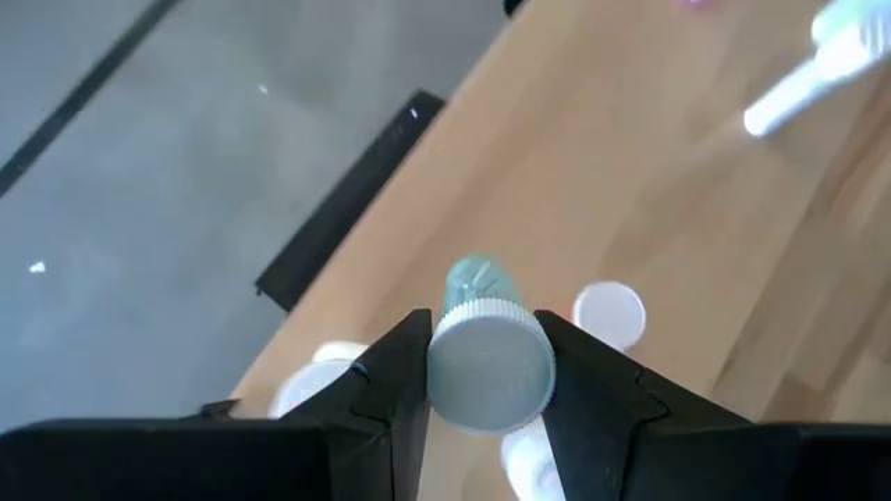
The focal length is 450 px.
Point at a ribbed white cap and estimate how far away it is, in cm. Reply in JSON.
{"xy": [482, 345], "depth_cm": 8.6}
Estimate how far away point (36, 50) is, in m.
1.441
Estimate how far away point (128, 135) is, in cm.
137.4
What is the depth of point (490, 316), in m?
0.085
